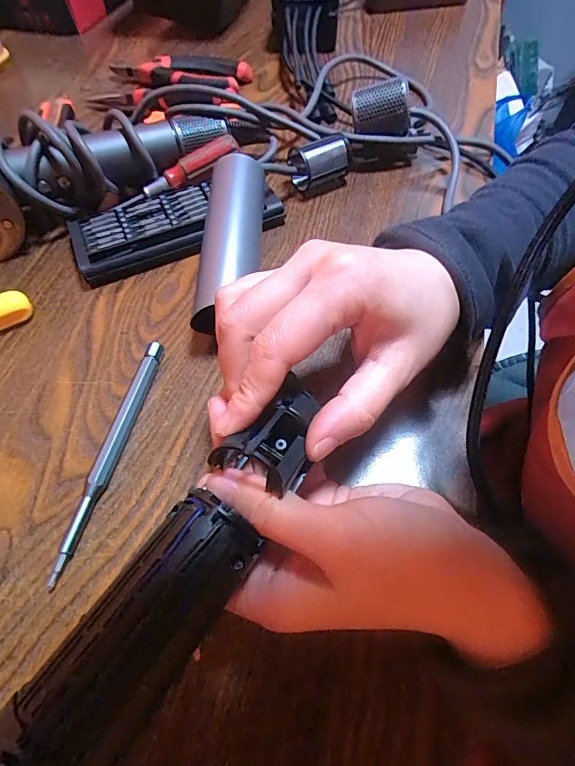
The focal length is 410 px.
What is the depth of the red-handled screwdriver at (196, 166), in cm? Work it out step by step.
Edge pixels: (143, 194), (235, 140)
True size across the line of sight ≈ 8.5 cm
Apparent size = √((235 - 143)² + (194 - 140)²) = 107 px
Distance from the camera = focal length × true size / apparent size = 410 × 8.5 / 107 = 32.6 cm
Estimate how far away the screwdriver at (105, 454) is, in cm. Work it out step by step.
Edge pixels: (161, 344), (48, 590)
True size across the line of sight ≈ 14.8 cm
Apparent size = √((161 - 48)² + (590 - 344)²) = 271 px
Distance from the camera = focal length × true size / apparent size = 410 × 14.8 / 271 = 22.4 cm
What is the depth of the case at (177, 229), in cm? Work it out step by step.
Edge pixels: (73, 257), (273, 191)
True size across the line of sight ≈ 16.4 cm
Apparent size = √((273 - 73)² + (257 - 191)²) = 211 px
Distance from the camera = focal length × true size / apparent size = 410 × 16.4 / 211 = 31.9 cm
